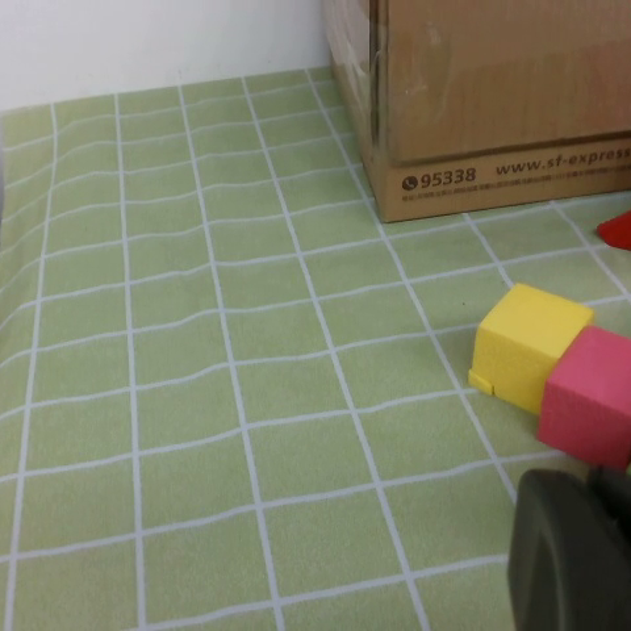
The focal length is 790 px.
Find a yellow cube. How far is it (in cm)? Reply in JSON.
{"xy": [529, 329], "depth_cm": 32.8}
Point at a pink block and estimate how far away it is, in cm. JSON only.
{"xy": [605, 387], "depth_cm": 30.0}
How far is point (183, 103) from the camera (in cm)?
60.5
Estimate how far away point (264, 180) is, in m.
0.509
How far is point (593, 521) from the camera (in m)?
0.093
